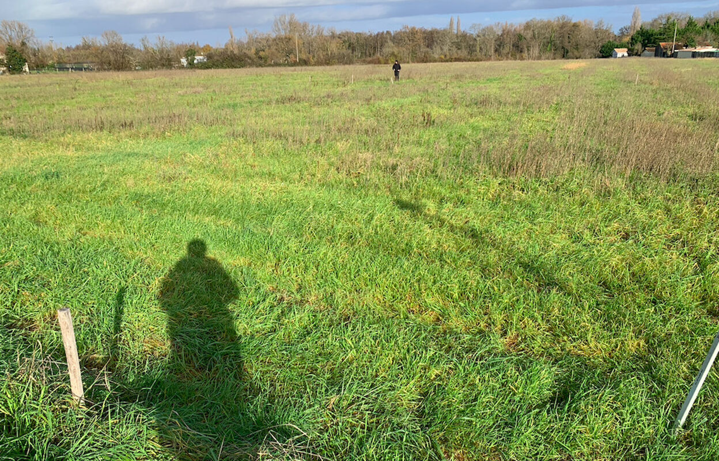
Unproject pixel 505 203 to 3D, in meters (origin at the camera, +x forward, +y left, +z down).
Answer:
(5.93, -2.07, -0.38)

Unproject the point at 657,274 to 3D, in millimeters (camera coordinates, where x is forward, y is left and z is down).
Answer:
(4105, -2919, 432)

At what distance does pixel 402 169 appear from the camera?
7.25 metres

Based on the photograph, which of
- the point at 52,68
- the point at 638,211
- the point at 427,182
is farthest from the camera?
the point at 52,68

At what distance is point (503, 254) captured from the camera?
4.59 meters

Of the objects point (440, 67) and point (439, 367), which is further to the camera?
point (440, 67)

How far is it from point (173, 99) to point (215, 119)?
23.1 ft

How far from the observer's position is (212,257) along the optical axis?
4.58m

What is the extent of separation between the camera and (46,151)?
9.18m

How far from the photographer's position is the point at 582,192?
19.8 ft

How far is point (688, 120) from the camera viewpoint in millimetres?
11281

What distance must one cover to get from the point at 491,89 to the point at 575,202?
1520 cm

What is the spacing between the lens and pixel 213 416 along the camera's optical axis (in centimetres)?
270

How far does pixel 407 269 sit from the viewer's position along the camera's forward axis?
14.0 ft

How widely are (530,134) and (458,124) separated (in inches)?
84.2

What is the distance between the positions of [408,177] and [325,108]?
9.15 m

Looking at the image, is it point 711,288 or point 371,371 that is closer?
point 371,371

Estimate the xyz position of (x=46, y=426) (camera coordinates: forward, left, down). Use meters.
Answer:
(2.41, 1.80, 1.13)

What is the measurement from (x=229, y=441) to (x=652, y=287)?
12.9ft

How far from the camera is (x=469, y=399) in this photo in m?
2.80

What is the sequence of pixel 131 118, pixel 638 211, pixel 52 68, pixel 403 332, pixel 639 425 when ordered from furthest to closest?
pixel 52 68, pixel 131 118, pixel 638 211, pixel 403 332, pixel 639 425

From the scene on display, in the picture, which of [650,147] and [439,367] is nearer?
[439,367]

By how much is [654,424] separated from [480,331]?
4.21 ft
